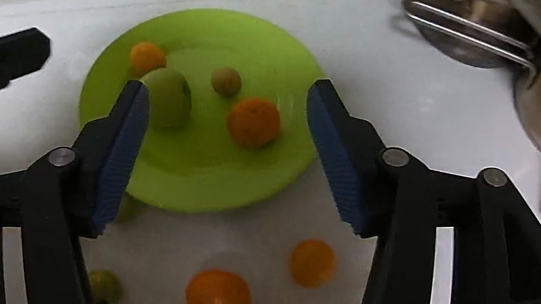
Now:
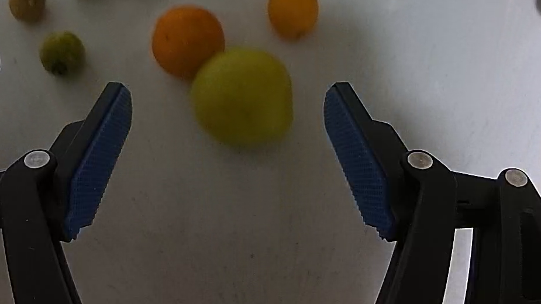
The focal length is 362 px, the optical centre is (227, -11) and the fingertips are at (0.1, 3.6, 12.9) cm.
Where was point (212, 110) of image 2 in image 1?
out of view
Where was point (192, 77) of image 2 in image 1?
out of view
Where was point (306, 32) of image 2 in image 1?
[322, 280]
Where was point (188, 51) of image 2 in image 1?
out of view
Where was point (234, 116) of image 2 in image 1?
out of view
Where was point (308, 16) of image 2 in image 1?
[324, 268]
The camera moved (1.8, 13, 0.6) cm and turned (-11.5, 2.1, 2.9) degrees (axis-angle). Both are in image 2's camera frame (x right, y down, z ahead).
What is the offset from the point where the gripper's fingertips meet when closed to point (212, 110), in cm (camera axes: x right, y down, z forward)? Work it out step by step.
Same point in image 1: out of view, so can't triangulate
Depth by eye ≈ 15.6 cm
Right of the camera ≈ -0.7 cm
Down from the camera ≈ 5.5 cm
Offset = (right, down, depth) - fingertips = (-0.7, 5.5, 15.6) - (0.1, 3.6, 12.9) = (-0.8, 1.9, 2.7) cm
Between the fingers? no
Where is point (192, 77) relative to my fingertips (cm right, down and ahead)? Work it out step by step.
Same point in image 1: out of view, so can't triangulate
Depth by eye ≈ 18.8 cm
Right of the camera ≈ -1.9 cm
Down from the camera ≈ 4.7 cm
Offset = (right, down, depth) - fingertips = (-1.9, 4.7, 18.8) - (0.1, 3.6, 12.9) = (-2.0, 1.1, 5.9) cm
Between the fingers? no
